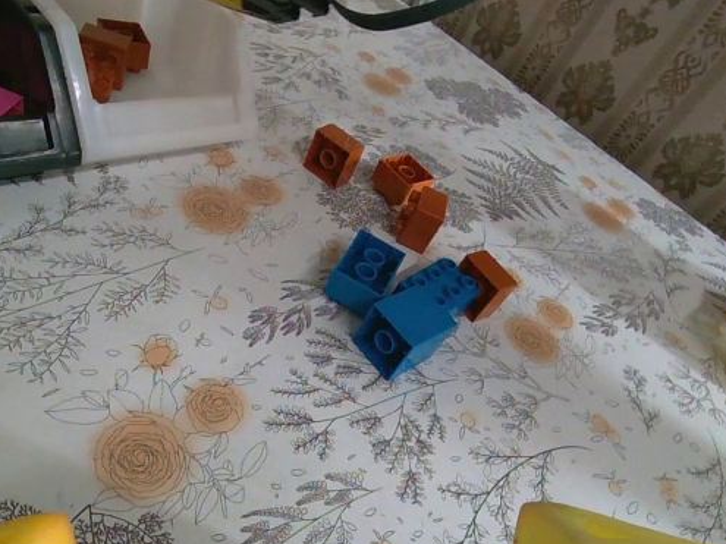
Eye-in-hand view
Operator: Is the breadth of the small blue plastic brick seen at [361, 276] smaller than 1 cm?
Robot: No.
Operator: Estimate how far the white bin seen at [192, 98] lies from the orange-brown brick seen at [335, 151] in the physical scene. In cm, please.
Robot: 10.5 cm.
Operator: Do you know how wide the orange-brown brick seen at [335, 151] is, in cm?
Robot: 3.6 cm.
